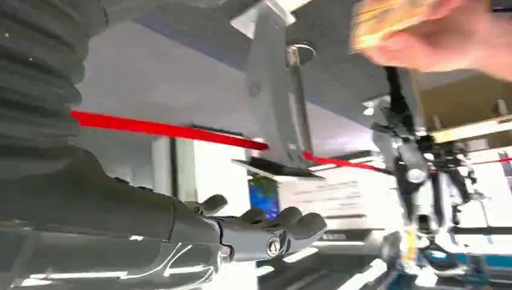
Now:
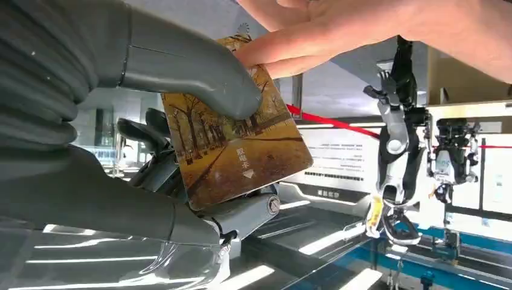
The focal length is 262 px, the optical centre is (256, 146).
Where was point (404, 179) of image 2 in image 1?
[435, 206]
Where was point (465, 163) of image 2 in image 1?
[465, 182]
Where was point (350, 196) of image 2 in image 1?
[357, 235]
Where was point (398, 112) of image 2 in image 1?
[409, 143]
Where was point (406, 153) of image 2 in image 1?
[429, 180]
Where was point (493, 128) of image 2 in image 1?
[479, 145]
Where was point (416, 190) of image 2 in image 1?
[445, 215]
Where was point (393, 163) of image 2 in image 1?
[417, 192]
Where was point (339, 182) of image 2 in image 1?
[342, 223]
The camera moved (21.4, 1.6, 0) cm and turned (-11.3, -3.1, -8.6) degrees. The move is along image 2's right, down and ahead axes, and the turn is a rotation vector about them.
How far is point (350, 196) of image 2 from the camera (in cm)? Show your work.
Same point in image 1: (357, 235)
Lens distortion: small
Corrected for the turn = (357, 235) rotated by (11.3, 3.1, 8.6) degrees = (358, 196)
Parallax in x = 358 − 350 = 8 px, too small to triangulate
Depth by eye ≈ 731.7 cm
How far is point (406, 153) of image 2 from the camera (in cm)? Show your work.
Same point in image 1: (429, 180)
Lens distortion: small
Corrected for the turn = (429, 180) rotated by (11.3, 3.1, 8.6) degrees = (444, 156)
Parallax in x = 444 − 406 = 38 px
Pixels from centre = 444 − 256 = 188 px
Depth = (focal length × move right − pixels from centre × move ahead) / parallax = (262 × 21.4 − 188 × 0) / 38 = (5606.8 − 0) / 38 = 5606.8 / 38 = 147.5 cm
